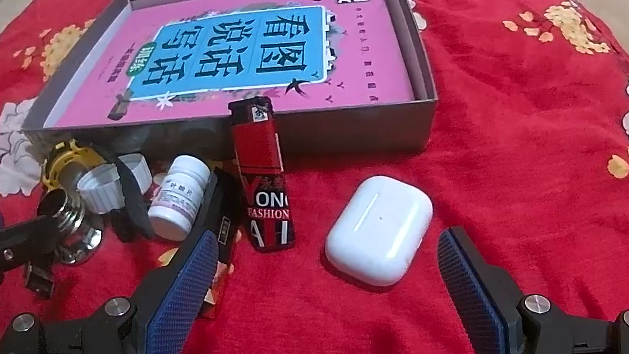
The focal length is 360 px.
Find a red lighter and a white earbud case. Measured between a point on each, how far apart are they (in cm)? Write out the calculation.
Red lighter: at (259, 172), depth: about 18.0 cm
White earbud case: at (379, 230), depth: about 17.1 cm
Offset in the image plane: about 6.6 cm
Depth offset = 18.0 - 17.1 = 0.9 cm
Distance = sqrt(offset in the image plane^2 + depth offset^2) = sqrt(6.6^2 + 0.9^2) = 6.7 cm
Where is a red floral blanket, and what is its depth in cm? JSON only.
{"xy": [512, 62], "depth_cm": 26.5}
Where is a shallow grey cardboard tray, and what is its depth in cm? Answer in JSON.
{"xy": [419, 62], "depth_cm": 23.1}
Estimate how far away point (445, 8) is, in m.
0.321
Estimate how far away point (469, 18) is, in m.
0.297
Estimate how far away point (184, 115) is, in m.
0.238
